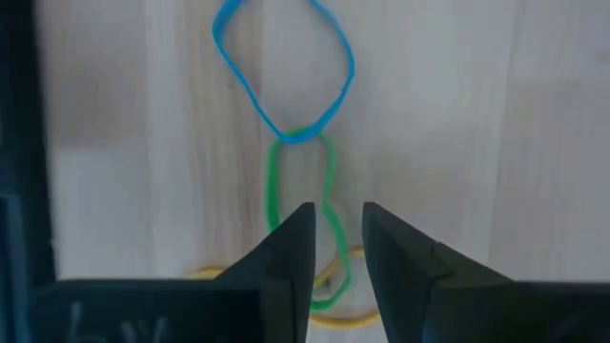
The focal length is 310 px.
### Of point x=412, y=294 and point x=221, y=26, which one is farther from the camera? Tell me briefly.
Comparing point x=412, y=294 and point x=221, y=26, the more distant object is point x=221, y=26.

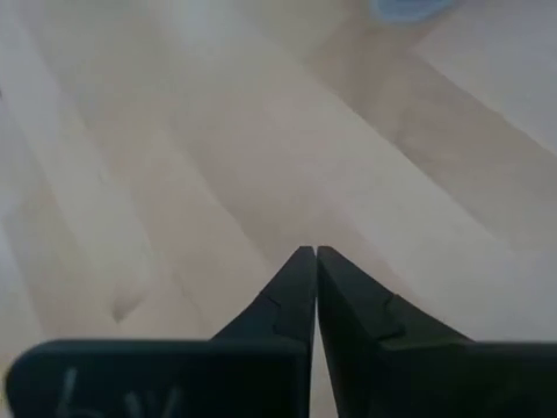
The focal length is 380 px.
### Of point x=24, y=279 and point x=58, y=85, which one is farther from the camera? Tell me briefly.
Comparing point x=24, y=279 and point x=58, y=85, the more distant object is point x=58, y=85.

